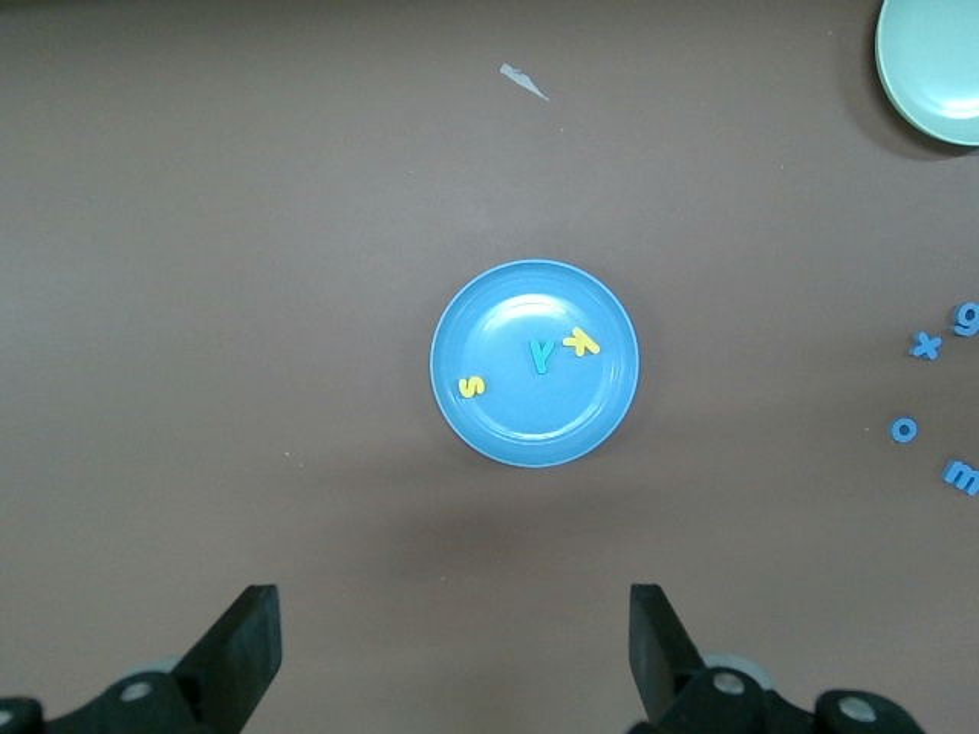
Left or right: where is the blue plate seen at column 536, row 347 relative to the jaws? Right
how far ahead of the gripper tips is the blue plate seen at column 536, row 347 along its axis 41.8cm
